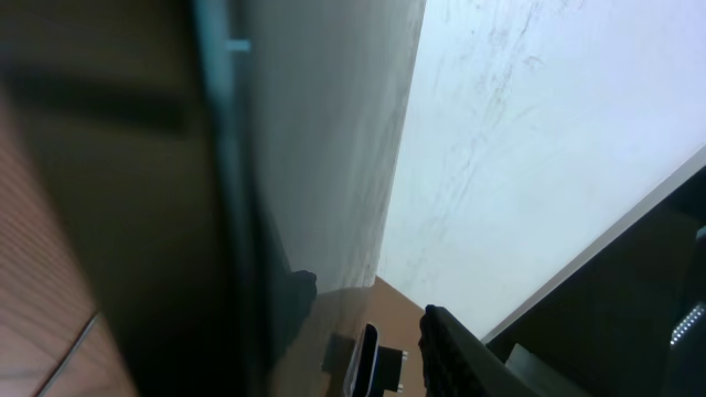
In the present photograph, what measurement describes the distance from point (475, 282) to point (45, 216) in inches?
28.43

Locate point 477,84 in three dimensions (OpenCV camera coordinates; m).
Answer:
(0.162, -0.154, 0.478)

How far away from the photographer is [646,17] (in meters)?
0.327

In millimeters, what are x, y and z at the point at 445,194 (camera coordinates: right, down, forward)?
(163, -8, 657)

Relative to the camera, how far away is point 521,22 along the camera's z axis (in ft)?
1.301

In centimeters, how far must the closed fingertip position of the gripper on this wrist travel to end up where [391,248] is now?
83.2

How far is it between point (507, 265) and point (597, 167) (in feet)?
0.903

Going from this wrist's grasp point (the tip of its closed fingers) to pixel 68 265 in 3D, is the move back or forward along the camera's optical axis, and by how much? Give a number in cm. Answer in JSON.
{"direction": "forward", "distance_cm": 17.7}

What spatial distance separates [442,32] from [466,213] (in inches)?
12.53

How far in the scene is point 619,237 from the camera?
1.752 ft

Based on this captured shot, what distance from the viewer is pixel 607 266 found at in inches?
23.66

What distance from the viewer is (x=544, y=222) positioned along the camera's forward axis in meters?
0.548

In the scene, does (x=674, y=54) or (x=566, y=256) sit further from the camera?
(x=566, y=256)

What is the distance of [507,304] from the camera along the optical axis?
0.742 metres

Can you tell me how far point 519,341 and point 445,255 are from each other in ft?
1.206

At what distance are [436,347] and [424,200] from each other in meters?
0.631

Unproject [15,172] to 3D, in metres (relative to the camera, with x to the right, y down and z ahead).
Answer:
(-0.200, -0.016, 0.209)

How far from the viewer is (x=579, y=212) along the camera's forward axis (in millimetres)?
498

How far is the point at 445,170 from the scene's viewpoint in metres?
0.618

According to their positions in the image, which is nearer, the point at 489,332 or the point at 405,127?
the point at 405,127

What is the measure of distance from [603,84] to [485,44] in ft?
0.452

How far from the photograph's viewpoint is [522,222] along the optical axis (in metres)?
0.578

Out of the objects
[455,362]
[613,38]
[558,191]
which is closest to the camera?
[455,362]

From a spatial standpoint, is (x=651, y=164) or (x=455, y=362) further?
(x=651, y=164)

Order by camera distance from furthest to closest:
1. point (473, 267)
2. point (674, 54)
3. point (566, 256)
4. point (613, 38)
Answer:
1. point (473, 267)
2. point (566, 256)
3. point (613, 38)
4. point (674, 54)

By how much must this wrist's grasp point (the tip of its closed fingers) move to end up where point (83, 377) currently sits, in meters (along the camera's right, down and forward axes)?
(-0.273, 0.146, 0.261)

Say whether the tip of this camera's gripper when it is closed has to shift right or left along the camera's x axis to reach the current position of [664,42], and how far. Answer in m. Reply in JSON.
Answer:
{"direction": "right", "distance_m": 0.288}
